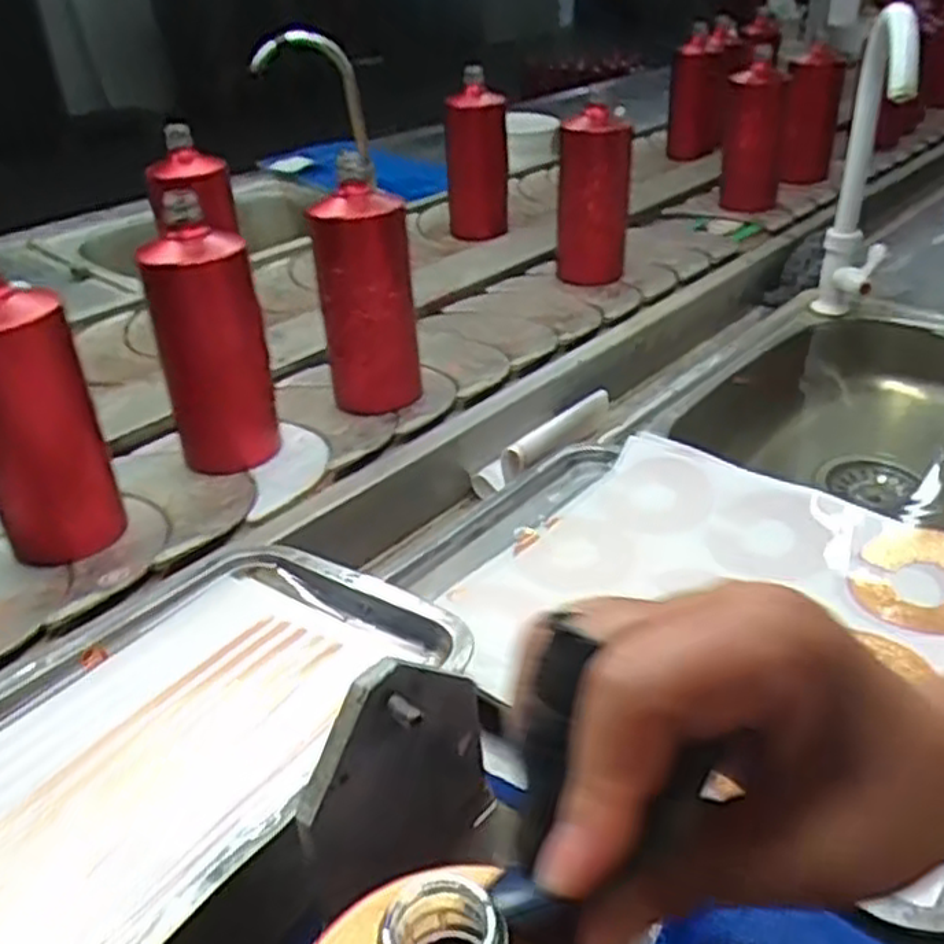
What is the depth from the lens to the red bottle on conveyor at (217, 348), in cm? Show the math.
Edges: (174, 188), (239, 471)
True span across the view ≈ 22.8 cm
Apparent span = sqrt((239 - 174)^2 + (471 - 188)^2) = 290 px
Focal length ≈ 880 px
Depth = focal length * true span / apparent span = 880 * 22.8 / 290 = 69.2 cm
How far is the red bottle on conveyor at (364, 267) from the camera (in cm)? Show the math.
Edges: (349, 151), (378, 415)
True span across the view ≈ 22.7 cm
Apparent span = sqrt((378 - 349)^2 + (415 - 151)^2) = 266 px
Depth = focal length * true span / apparent span = 880 * 22.7 / 266 = 75.1 cm
